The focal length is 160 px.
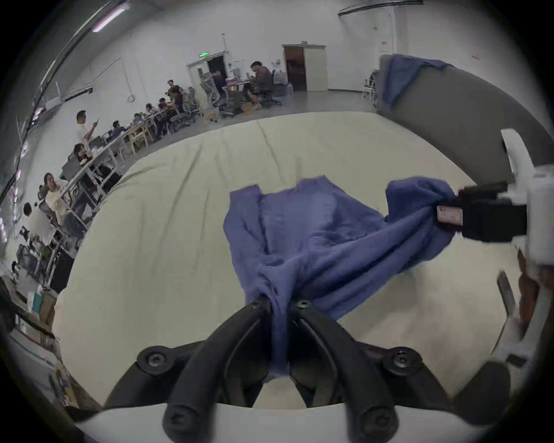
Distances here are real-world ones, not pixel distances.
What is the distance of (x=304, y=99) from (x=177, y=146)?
15.534 ft

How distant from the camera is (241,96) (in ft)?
10.02

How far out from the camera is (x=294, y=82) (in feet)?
16.00

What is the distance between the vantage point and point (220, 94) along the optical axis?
2.71 metres

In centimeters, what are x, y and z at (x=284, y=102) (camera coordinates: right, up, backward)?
(21.0, 331.0, -375.9)

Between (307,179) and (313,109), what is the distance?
3583 mm

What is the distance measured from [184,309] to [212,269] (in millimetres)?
100

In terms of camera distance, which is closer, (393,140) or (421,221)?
(421,221)

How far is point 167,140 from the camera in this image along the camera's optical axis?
3099 millimetres

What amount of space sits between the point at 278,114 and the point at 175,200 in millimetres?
3231

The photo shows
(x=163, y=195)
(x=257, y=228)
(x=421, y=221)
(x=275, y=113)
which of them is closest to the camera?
(x=421, y=221)

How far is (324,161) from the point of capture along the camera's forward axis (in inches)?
19.72

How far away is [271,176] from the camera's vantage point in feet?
1.56

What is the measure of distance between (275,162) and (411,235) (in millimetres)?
461

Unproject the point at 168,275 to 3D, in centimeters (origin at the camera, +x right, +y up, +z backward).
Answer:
(-24.1, -11.9, -30.2)

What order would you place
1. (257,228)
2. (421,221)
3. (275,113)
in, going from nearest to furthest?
(421,221) < (257,228) < (275,113)

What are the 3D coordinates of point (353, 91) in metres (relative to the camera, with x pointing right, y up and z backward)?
(3.280, 5.648, -5.149)

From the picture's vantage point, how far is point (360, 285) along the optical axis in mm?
144

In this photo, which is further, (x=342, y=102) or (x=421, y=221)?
(x=342, y=102)

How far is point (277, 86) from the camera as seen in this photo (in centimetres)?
424.1

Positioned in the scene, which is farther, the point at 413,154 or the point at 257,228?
the point at 413,154

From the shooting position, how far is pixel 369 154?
51.4cm

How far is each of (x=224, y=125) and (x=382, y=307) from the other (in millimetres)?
3591
